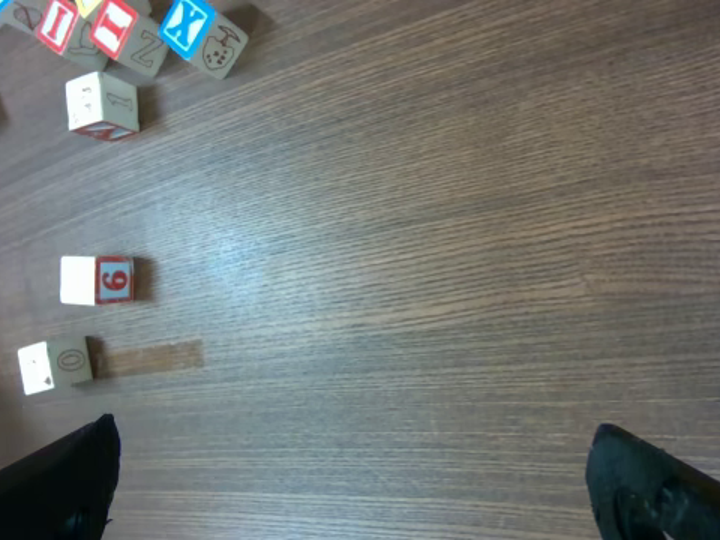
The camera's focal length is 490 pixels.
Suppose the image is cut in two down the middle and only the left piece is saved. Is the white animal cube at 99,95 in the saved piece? yes
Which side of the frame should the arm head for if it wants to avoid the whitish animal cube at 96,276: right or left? right
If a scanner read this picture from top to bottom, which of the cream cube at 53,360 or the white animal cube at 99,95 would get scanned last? the cream cube
